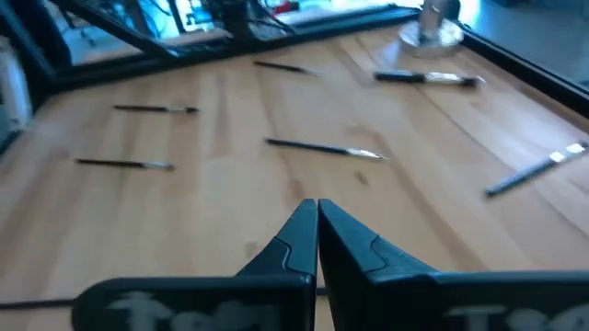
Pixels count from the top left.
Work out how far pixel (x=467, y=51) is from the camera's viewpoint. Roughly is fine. Roughly 49 cm.
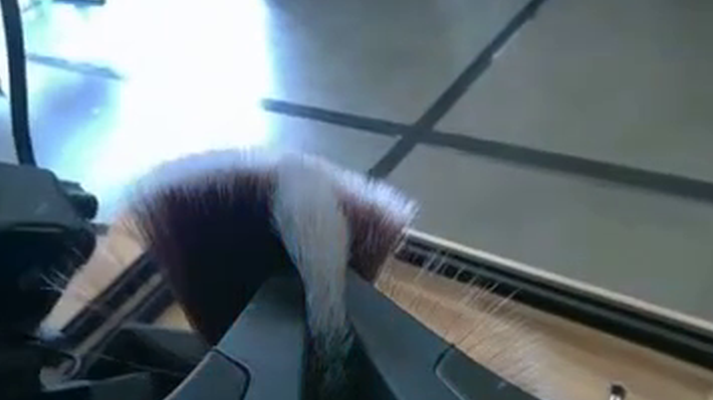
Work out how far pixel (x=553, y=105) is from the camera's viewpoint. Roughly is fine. Roughly 223 cm.
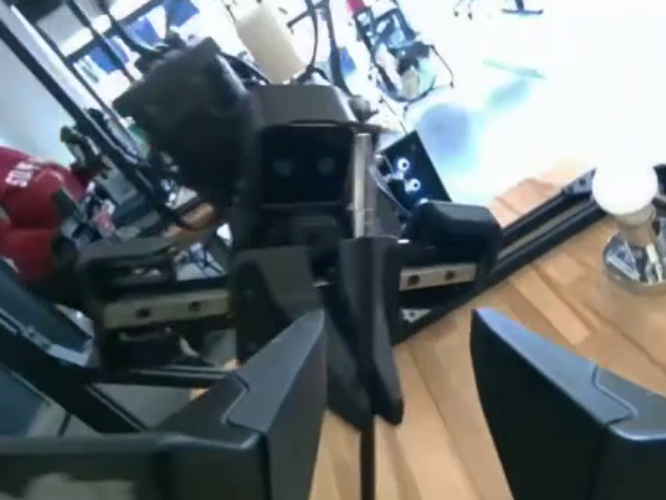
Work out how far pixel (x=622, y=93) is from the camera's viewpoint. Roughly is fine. Roughly 242 cm.
